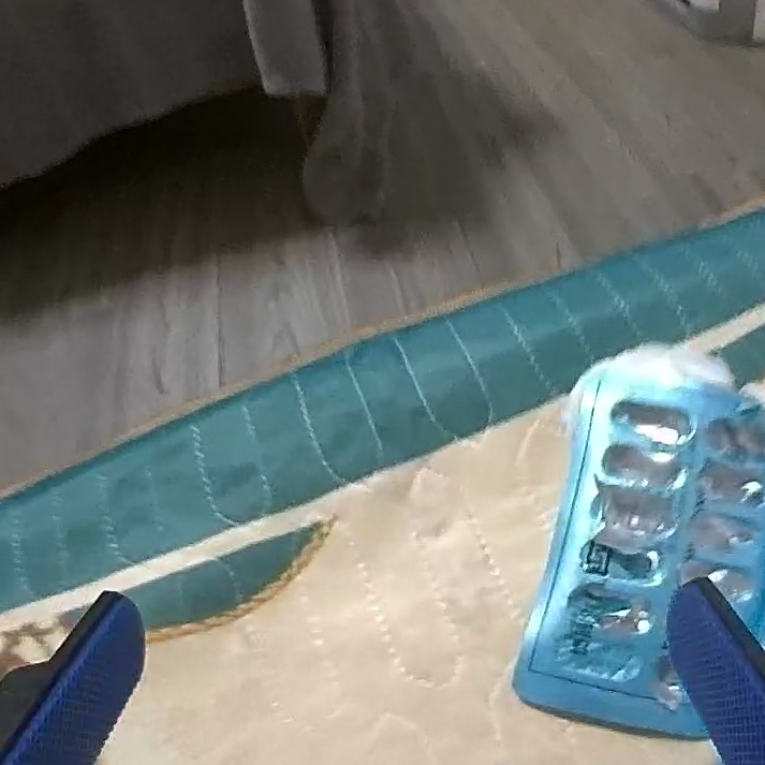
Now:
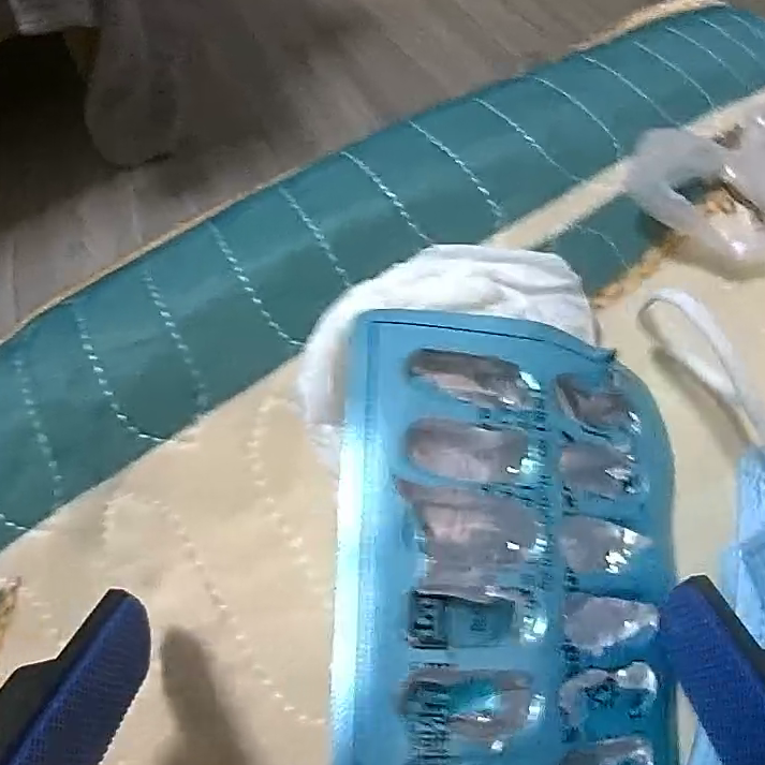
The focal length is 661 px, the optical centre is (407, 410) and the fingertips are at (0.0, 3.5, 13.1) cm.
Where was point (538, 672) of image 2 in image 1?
[654, 602]
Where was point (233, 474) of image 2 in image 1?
[506, 467]
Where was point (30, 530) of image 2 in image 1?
[352, 483]
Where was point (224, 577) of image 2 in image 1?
[490, 533]
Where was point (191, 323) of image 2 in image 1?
[485, 365]
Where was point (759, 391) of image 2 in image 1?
out of view
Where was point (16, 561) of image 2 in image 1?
[338, 503]
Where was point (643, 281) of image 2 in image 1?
out of view
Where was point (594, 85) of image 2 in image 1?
[756, 243]
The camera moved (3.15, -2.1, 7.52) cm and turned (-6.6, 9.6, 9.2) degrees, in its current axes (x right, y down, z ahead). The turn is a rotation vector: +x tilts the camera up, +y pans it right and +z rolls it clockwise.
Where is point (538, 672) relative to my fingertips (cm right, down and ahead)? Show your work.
In image 1: (654, 602)
Lens distortion: significant, but it mostly cancels in the depth
Without the rotation = (654, 602) rotated by (6.6, -9.6, -9.2) degrees = (550, 485)
Parallax in y = 485 - 672 = -187 px
Pixels from centre = 485 - 410 = 75 px
Depth = (focal length · move down - pixels from centre · move ahead) / parallax = (661 · (-2.1) - 75 · 7.52) / (-187) = (-1388.1 - 564) / (-187) = -1952.1 / (-187) = 10.4 cm
Right of the camera ≈ 2.2 cm
Down from the camera ≈ 4.4 cm
Offset = (right, down, depth) - fingertips = (2.2, 4.4, 10.4) - (0.0, 3.5, 13.1) = (2.2, 0.9, -2.7) cm
Between the fingers? maybe
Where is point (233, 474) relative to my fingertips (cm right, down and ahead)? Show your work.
In image 1: (506, 467)
Lens distortion: small
Without the rotation = (506, 467) rotated by (6.6, -9.6, -9.2) degrees = (396, 383)
Parallax in x = 396 - 233 = 163 px
Pixels from centre = 396 - 407 = -11 px
Depth = (focal length · move right - pixels from centre · move ahead) / parallax = (661 · 3.15 - (-11) · 7.52) / 163 = (2082.15 - (-82.72)) / 163 = 2164.87 / 163 = 13.3 cm
Right of the camera = (x - centre x) · depth / focal length = (233 - 407) · 13.3 / 661 = -3.5 cm
Down from the camera = (y - centre y) · depth / focal length = (474 - 410) · 13.3 / 661 = 1.3 cm
Offset = (right, down, depth) - fingertips = (-3.5, 1.3, 13.3) - (0.0, 3.5, 13.1) = (-3.5, -2.2, 0.2) cm
Between the fingers? no
